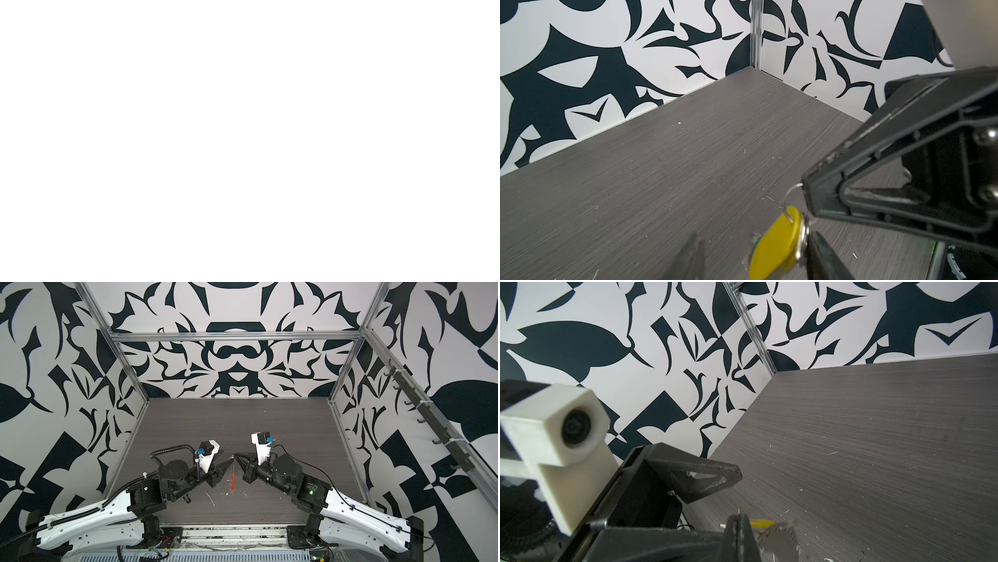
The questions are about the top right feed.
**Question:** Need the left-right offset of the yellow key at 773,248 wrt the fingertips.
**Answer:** Right: 0.9 cm.

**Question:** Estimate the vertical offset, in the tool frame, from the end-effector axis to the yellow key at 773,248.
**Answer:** Down: 0.3 cm.

